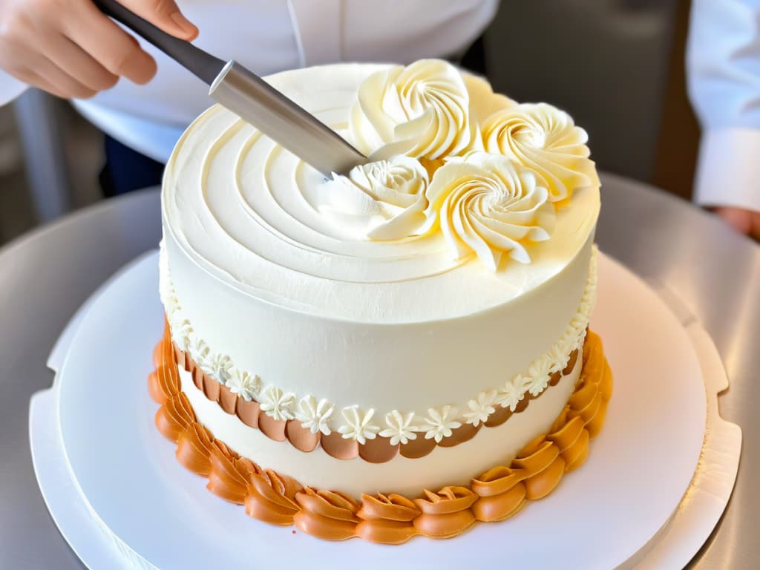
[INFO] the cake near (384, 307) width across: 9.4 inches
